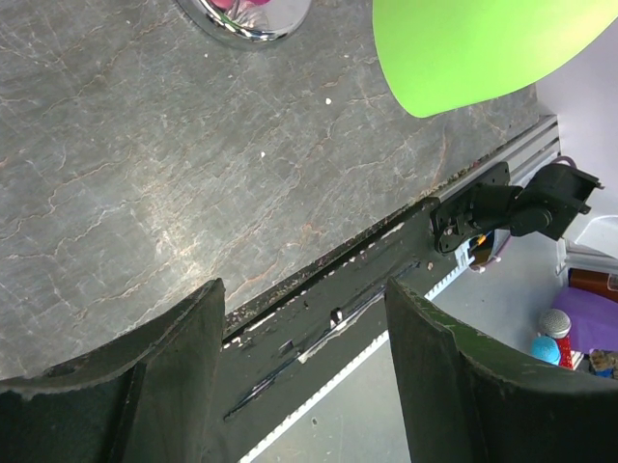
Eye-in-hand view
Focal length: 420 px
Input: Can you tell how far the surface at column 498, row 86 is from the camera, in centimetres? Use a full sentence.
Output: The surface at column 498, row 86 is at a depth of 19.4 centimetres.
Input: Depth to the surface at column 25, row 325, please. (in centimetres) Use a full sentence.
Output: The z-distance from the camera to the surface at column 25, row 325 is 28.9 centimetres.
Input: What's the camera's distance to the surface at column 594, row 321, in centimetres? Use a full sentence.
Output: The surface at column 594, row 321 sits 77.5 centimetres from the camera.
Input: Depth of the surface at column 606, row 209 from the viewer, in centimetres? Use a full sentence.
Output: The range from the camera to the surface at column 606, row 209 is 47.9 centimetres.
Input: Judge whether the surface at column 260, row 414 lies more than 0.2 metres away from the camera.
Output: Yes
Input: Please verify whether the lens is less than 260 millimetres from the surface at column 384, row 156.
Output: No
